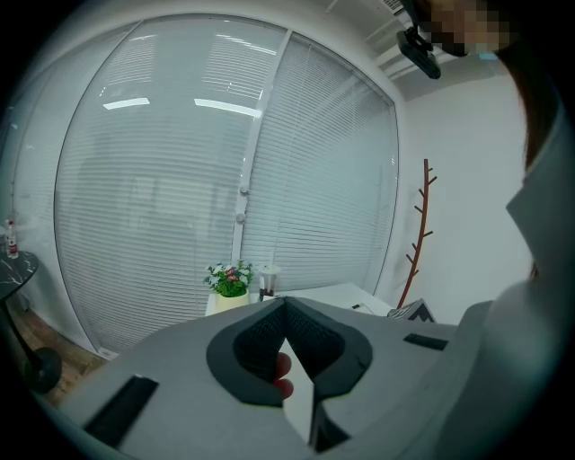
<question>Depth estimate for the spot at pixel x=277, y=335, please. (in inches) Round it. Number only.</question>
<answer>3</answer>
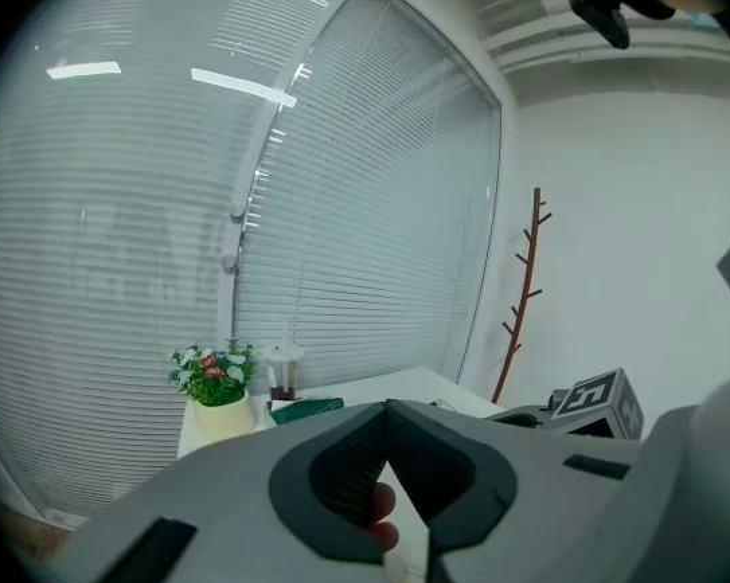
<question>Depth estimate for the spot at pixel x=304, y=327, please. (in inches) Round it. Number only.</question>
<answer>21</answer>
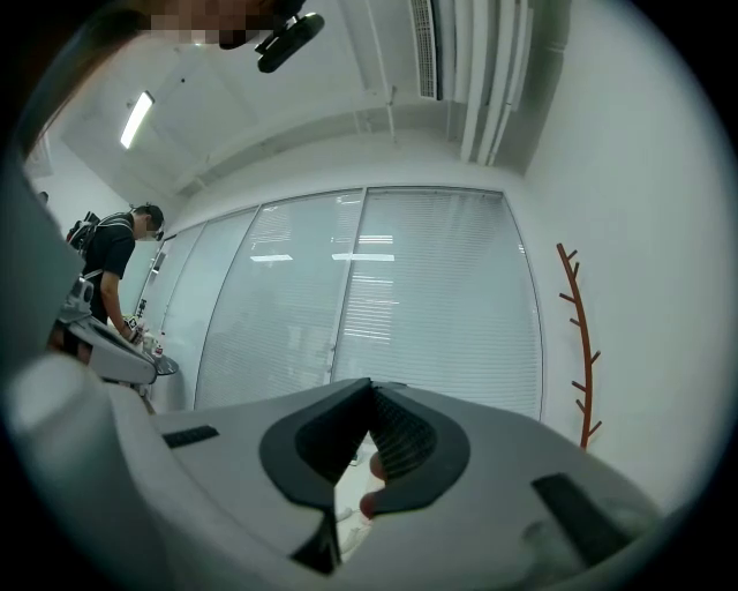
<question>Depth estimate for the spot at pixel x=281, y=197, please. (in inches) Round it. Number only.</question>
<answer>55</answer>
